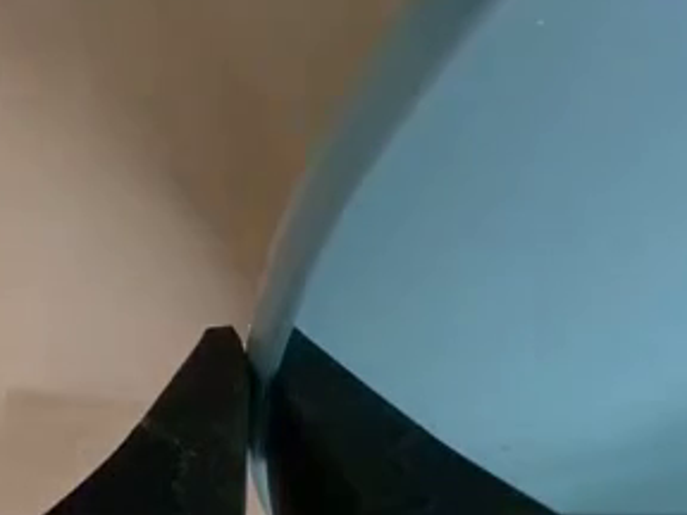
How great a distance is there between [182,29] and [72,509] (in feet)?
0.42

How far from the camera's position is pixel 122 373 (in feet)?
0.79

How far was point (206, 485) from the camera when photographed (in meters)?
0.06

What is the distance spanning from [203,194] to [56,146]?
0.140 ft

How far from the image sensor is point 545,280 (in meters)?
0.14

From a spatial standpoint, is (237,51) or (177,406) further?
(237,51)

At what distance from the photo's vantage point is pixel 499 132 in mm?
114

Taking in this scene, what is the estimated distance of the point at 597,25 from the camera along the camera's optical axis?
109 mm

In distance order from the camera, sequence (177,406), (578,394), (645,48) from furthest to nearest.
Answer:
1. (578,394)
2. (645,48)
3. (177,406)

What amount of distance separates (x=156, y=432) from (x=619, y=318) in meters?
0.11

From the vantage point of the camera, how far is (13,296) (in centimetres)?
21.0

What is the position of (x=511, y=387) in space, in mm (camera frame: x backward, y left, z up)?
(-158, -31, -25)

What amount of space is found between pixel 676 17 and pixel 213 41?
0.299 ft

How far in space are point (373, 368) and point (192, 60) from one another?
83mm

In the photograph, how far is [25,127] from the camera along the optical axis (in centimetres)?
19.1

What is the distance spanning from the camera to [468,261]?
0.426 ft

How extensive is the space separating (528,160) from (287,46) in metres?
0.07

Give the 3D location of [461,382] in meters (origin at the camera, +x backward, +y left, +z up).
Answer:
(-0.149, -0.020, -0.023)

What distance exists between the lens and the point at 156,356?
244 millimetres

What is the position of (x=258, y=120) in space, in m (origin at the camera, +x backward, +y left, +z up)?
(-0.182, 0.020, 0.033)

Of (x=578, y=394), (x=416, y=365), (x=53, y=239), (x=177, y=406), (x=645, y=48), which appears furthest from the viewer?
(x=53, y=239)

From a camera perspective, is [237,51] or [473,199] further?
[237,51]

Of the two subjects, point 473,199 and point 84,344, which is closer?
point 473,199
